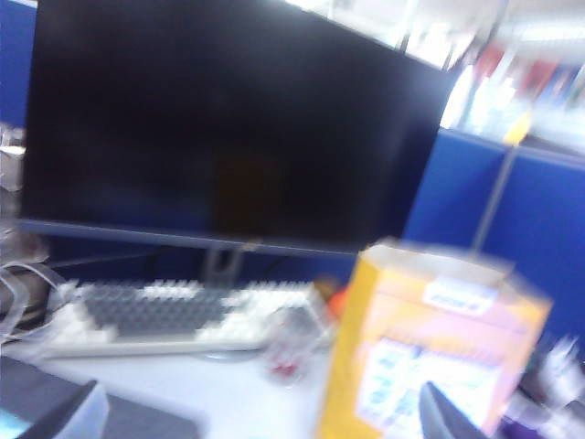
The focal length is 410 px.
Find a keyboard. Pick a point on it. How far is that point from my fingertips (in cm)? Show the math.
Where the fingertips would meet: pixel (259, 387), depth: about 9.5 cm
Keyboard: pixel (161, 315), depth: about 63.2 cm
Forward = object depth - fingertip depth = 63.2 - 9.5 = 53.7 cm
Right of the fingertips: about -20.2 cm
Down from the fingertips: about 10.7 cm
Distance = sqrt(forward^2 + right^2 + down^2) = sqrt(53.7^2 + (-20.2)^2 + 10.7^2) = 58.4 cm
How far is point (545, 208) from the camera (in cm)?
89.3
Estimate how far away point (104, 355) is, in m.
0.58
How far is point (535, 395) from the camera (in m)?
0.66
